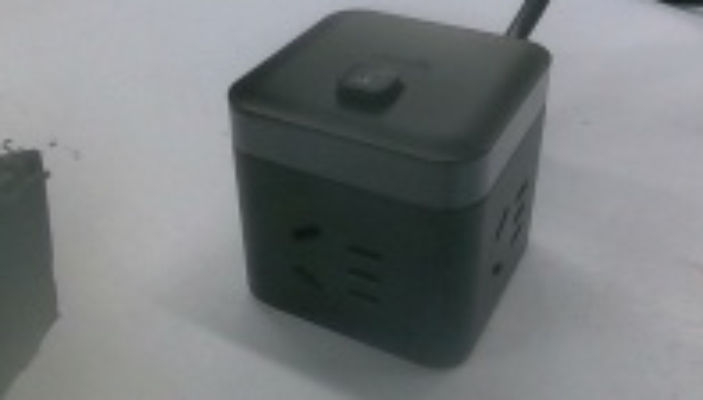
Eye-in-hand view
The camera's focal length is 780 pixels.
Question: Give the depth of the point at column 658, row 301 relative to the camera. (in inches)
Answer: 7.8 in.

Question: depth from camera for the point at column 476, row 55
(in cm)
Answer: 17.9 cm.

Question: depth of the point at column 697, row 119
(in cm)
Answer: 26.6 cm.

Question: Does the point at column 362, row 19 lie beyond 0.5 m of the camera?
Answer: No.

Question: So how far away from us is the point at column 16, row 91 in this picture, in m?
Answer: 0.285 m.

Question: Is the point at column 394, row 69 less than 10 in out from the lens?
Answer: Yes.

